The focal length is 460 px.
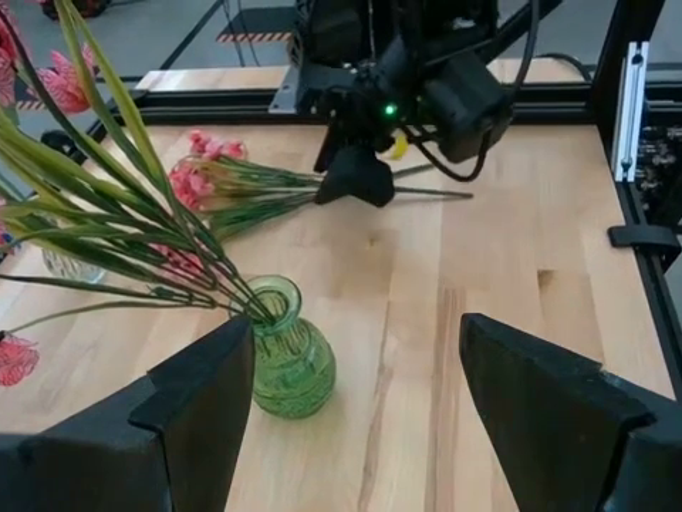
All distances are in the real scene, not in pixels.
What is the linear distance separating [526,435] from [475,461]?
310 millimetres

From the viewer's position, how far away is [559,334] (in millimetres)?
420

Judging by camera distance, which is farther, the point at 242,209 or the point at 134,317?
the point at 242,209

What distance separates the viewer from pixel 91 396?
42.0cm

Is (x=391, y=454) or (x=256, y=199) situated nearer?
(x=391, y=454)

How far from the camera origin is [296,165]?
2.082ft

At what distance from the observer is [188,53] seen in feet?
9.694

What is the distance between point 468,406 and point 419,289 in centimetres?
12.7

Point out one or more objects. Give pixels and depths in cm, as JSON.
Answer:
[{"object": "green vase", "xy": [286, 366], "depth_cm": 33.3}]

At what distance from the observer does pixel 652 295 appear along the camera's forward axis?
439mm

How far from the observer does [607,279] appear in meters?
0.456

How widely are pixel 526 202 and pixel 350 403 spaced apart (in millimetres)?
312

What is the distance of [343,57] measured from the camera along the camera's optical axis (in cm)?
58.1

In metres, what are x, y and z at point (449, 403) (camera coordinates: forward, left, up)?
(0.387, -0.090, -0.122)

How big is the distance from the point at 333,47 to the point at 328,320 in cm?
34.0

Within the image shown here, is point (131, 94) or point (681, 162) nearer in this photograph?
point (681, 162)

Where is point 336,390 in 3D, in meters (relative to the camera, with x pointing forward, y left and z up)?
(0.405, 0.005, -0.118)

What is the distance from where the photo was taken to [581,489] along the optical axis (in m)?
0.067
